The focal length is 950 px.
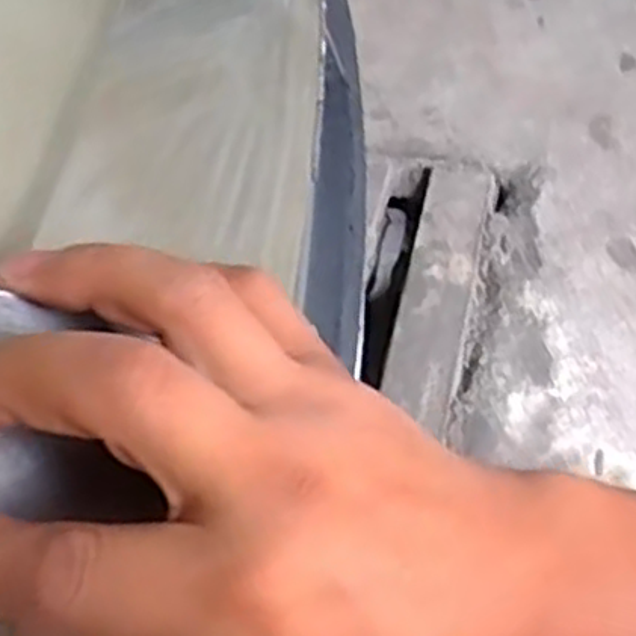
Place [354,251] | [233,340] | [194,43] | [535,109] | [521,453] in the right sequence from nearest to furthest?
[233,340] < [194,43] < [354,251] < [521,453] < [535,109]

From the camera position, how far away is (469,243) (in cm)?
149.2

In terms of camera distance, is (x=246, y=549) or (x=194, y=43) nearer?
(x=246, y=549)

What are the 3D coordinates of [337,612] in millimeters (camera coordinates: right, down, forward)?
(4, 60, 205)

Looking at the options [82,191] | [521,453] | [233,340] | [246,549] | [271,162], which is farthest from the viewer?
[521,453]

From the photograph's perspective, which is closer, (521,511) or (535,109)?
(521,511)

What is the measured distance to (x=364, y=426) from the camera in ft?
0.762

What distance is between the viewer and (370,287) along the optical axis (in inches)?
58.32

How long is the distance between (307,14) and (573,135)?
3.309 feet

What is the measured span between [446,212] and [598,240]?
0.244 m

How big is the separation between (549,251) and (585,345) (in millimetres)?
163

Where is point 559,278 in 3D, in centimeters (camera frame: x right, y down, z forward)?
(37.1, -6.0, 144.7)

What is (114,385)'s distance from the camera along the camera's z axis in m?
0.194

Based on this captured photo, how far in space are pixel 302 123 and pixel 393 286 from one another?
0.864 metres

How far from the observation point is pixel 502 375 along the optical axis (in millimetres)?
1393

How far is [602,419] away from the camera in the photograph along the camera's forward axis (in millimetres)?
1360

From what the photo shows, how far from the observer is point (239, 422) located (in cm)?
20.4

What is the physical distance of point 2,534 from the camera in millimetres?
212

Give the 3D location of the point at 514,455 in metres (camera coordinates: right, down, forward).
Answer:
(0.272, 0.188, 1.335)

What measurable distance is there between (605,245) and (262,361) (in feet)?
4.374

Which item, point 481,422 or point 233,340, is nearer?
point 233,340

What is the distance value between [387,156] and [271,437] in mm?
1426

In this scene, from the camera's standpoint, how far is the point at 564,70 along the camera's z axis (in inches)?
63.39
